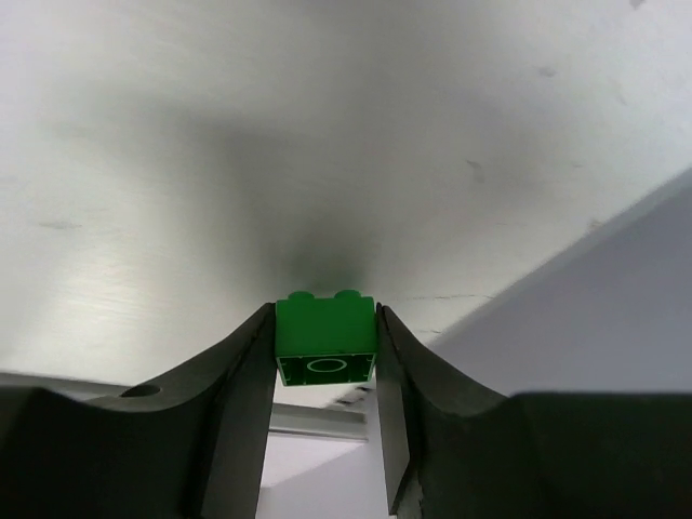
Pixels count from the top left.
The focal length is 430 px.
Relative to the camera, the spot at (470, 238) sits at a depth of 13.6 cm.
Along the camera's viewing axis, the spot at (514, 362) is 20.7 cm out.
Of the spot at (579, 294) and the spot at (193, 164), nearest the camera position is the spot at (193, 164).
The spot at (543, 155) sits 10.8 cm from the camera.
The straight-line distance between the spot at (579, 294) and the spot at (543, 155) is 8.9 cm.
